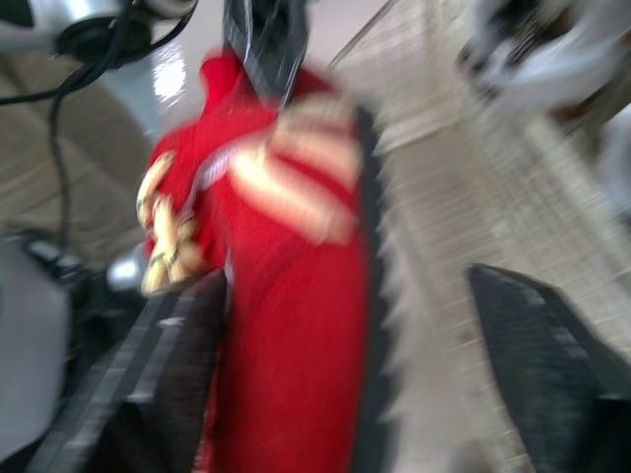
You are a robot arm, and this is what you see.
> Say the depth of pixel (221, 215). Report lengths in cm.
Depth: 10 centimeters.
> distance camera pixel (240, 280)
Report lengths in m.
Pixel (240, 280) sits about 0.09 meters away.
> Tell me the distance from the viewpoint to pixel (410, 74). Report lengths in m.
Pixel (410, 74) sits about 0.33 meters away.
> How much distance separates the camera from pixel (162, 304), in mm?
Estimated at 73 millimeters.
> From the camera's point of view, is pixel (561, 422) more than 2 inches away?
Yes.
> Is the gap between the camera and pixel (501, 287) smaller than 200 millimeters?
Yes.
